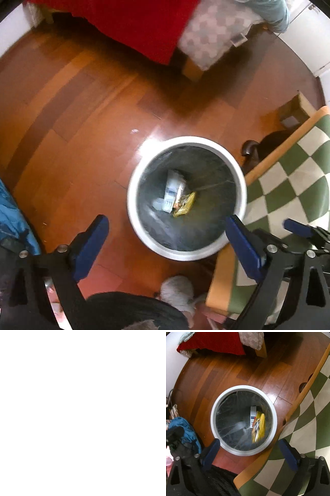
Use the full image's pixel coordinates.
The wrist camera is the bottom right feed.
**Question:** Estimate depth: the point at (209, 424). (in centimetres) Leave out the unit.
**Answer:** 62.0

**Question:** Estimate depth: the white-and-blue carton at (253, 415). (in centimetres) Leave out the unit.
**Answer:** 45.8

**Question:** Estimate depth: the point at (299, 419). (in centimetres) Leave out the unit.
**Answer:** 18.8

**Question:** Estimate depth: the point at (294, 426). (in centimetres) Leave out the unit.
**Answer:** 19.6

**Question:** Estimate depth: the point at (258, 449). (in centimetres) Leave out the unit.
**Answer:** 23.1

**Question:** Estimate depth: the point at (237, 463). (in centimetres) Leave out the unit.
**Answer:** 52.5

